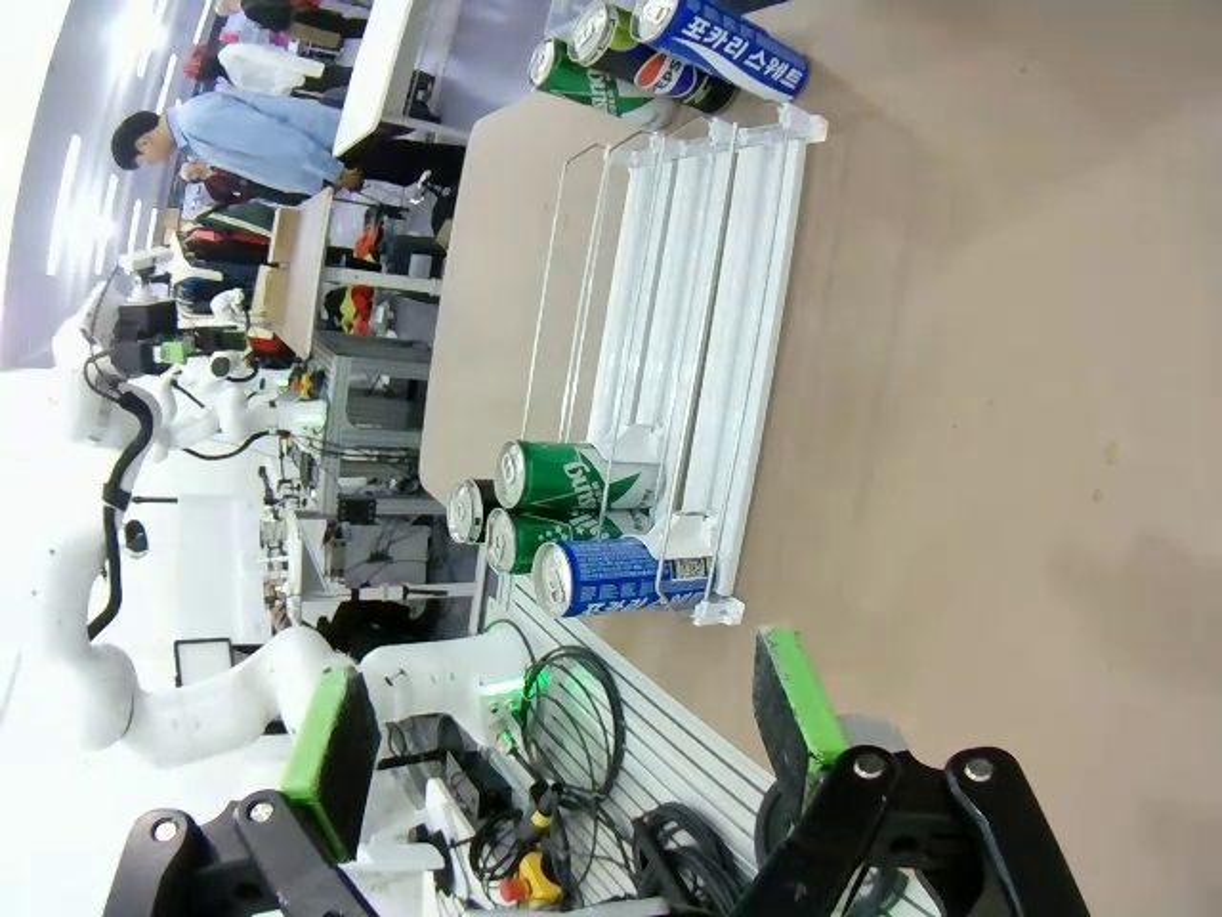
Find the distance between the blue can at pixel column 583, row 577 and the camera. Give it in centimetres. approximately 45 cm
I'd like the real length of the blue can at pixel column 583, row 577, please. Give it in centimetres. approximately 13 cm
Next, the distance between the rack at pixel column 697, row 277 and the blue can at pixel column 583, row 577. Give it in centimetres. approximately 26 cm
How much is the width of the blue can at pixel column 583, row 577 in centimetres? approximately 5 cm
